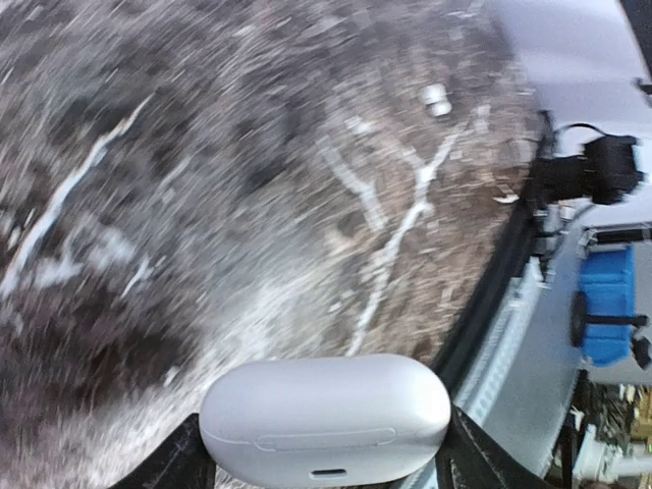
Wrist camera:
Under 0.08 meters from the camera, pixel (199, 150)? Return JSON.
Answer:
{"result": false}
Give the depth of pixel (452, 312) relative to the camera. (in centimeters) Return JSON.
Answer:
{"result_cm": 26.7}
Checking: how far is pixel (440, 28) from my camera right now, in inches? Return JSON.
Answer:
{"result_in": 12.0}
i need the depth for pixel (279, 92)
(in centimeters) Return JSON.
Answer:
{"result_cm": 18.0}
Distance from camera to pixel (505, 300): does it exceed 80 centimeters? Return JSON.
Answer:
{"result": false}
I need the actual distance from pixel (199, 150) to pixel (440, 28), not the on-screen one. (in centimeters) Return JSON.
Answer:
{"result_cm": 30.2}
